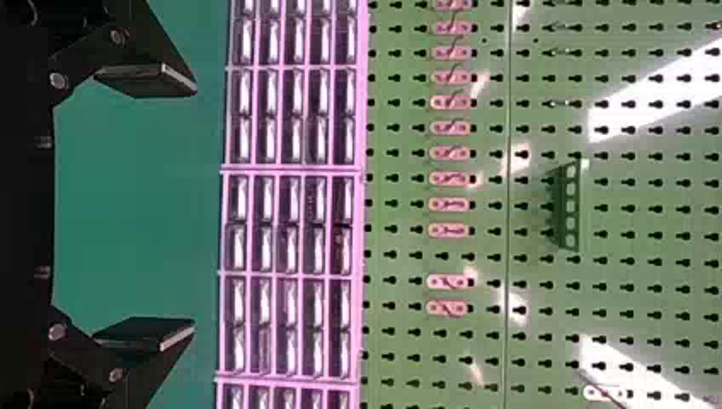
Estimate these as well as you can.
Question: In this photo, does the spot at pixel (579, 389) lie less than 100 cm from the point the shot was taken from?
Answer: Yes

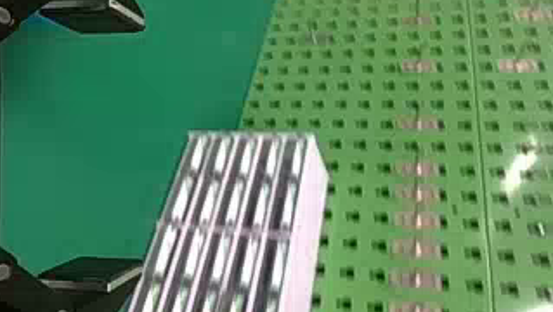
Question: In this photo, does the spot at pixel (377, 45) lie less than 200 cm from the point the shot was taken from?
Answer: Yes

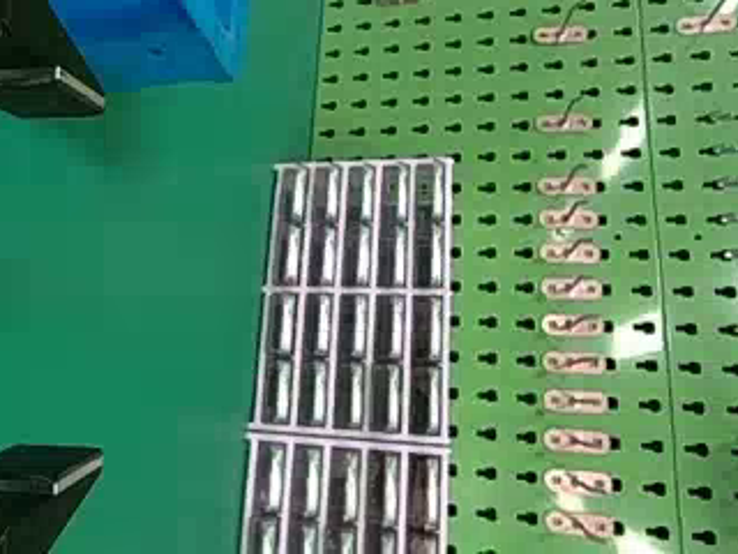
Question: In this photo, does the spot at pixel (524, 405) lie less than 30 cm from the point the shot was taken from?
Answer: No

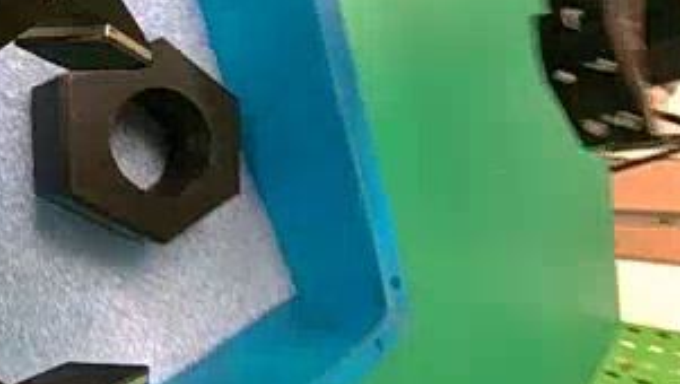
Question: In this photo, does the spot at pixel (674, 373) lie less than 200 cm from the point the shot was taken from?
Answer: Yes

